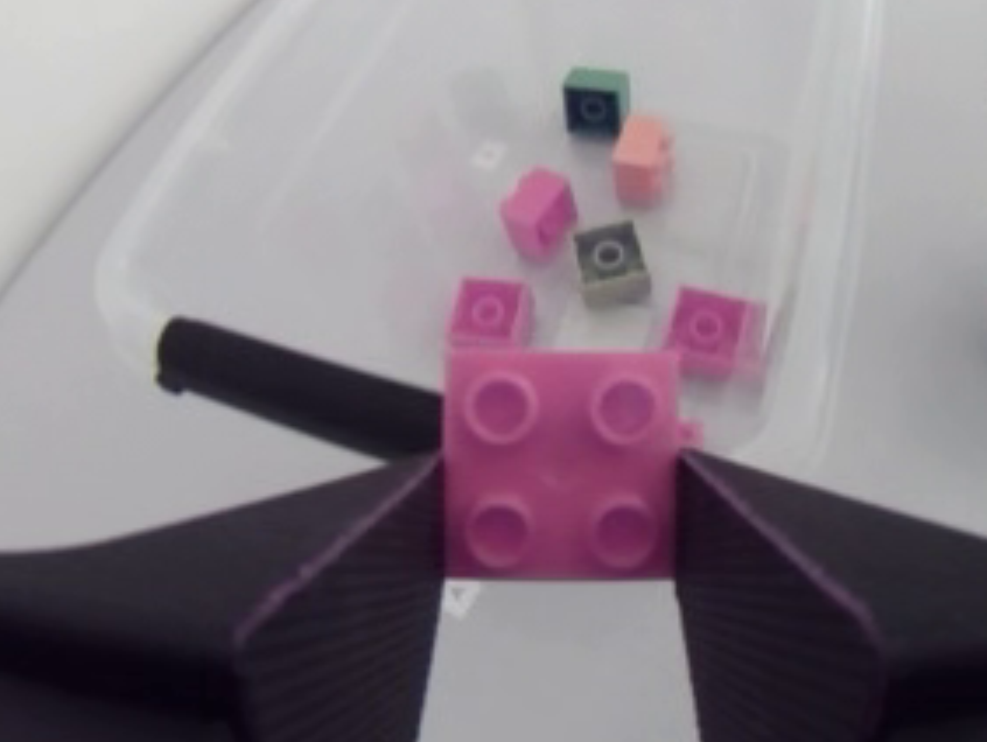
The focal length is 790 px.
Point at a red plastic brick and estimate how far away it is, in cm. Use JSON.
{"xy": [558, 418], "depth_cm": 10.3}
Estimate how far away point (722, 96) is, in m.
0.411
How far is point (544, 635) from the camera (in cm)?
28.9
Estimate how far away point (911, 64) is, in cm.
42.8
